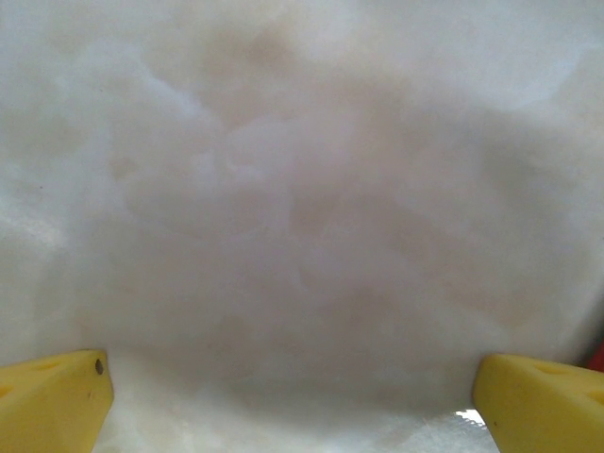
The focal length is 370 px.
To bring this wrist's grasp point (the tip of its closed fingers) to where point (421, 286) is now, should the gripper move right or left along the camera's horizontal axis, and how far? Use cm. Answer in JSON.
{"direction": "right", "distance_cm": 2.7}

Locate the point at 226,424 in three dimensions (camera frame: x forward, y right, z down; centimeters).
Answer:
(9.0, -1.7, 4.8)

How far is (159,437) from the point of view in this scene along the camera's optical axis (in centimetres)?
9.2

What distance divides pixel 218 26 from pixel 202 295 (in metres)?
0.057

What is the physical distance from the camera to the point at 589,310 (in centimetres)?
8.2

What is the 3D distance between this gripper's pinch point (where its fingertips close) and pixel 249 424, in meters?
0.018

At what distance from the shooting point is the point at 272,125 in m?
0.077

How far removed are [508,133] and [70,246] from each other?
9.8cm

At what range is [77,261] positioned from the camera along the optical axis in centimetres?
8.4

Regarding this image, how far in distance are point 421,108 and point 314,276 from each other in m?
0.042

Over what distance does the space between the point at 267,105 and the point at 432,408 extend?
0.259 ft

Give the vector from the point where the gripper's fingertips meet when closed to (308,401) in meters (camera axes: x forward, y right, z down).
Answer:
(-0.005, 0.002, 0.007)

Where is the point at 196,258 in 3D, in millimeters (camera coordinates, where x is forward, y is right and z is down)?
(83, -22, 6)

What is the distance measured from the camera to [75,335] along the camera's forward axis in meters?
0.087

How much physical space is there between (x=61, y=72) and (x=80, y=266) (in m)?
0.042

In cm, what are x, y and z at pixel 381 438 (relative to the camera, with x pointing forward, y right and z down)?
(9.0, 2.1, 5.1)

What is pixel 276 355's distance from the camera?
0.086m

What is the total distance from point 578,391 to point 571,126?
5.1 cm

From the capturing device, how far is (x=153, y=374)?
0.088 meters

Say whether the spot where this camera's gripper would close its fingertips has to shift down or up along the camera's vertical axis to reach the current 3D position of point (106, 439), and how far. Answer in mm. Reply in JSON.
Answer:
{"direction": "down", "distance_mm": 18}

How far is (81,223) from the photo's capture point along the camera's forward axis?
82 millimetres

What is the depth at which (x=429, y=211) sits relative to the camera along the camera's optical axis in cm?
7.9
